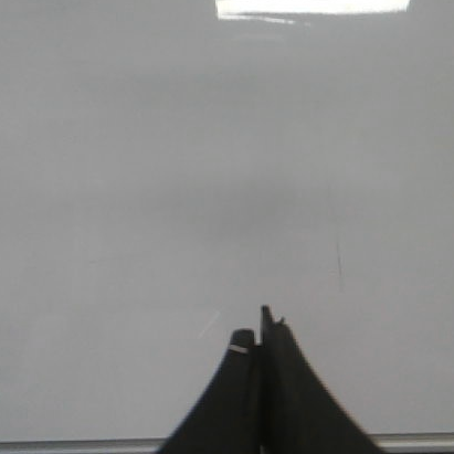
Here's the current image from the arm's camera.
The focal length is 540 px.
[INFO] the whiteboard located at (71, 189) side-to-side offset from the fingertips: left: 13.1 cm
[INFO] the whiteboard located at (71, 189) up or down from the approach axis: down
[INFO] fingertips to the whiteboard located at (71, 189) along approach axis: 26.1 cm
